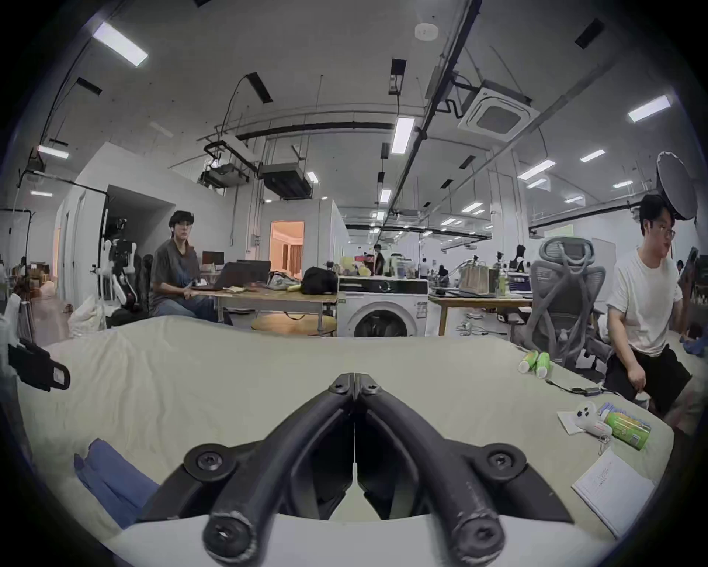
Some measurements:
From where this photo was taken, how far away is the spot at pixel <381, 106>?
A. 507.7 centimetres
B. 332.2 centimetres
B
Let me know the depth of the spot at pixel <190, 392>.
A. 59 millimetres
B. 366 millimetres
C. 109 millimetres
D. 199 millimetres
B
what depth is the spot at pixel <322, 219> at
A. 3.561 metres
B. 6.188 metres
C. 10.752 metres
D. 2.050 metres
B
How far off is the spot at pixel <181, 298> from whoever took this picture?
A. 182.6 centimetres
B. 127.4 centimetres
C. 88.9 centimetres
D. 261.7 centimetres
B
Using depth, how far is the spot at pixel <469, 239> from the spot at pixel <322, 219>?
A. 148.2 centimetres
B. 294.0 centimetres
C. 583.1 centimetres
C
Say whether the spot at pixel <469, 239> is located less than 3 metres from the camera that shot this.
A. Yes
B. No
B
